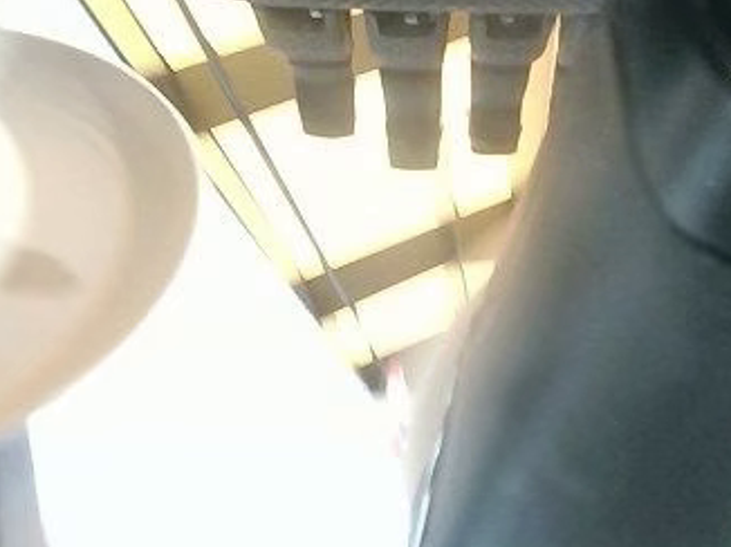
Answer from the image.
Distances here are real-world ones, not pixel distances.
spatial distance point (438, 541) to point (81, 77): 0.306 m.
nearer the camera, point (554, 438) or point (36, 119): Point (554, 438).
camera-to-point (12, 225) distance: 0.312 m.
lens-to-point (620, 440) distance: 0.065 m.
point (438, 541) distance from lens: 0.091 m.
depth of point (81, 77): 0.335 m.
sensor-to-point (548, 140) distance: 0.061 m.
